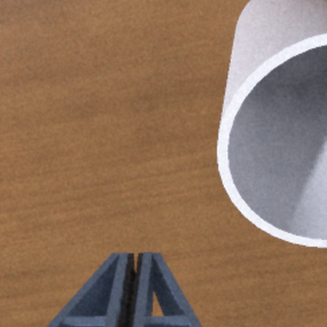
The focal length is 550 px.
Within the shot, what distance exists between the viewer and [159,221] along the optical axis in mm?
300

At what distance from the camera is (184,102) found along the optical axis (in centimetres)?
26.3

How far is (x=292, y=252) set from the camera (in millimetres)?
306

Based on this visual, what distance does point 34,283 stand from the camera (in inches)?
12.94

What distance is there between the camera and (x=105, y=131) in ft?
0.899
